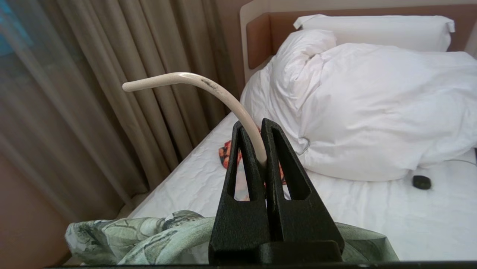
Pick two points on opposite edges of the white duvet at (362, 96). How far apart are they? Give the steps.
True size ≈ 57.3 cm
Edge pixels: (350, 179), (370, 44)
Apparent size = √((370 - 350)² + (179 - 44)²) = 136 px
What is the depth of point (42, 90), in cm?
128.4
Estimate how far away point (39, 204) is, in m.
1.388
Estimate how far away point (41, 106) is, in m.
1.304
